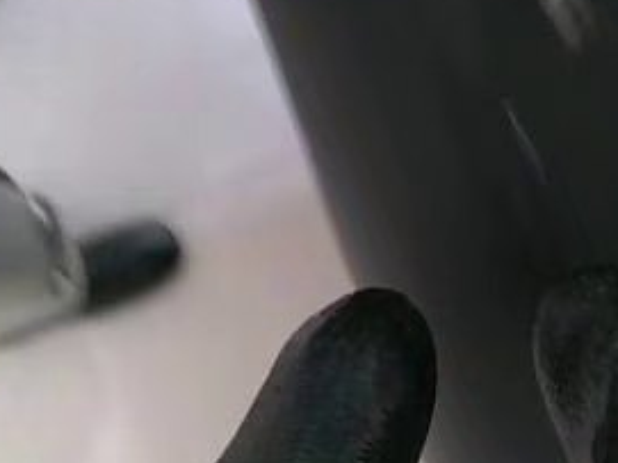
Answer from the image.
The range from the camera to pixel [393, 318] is 8.6 centimetres.
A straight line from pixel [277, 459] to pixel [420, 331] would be 2.5 centimetres long.
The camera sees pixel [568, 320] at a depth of 8.4 centimetres.
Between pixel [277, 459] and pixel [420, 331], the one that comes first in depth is pixel [277, 459].
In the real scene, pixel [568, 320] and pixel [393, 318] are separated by 1.6 centimetres, point to point.
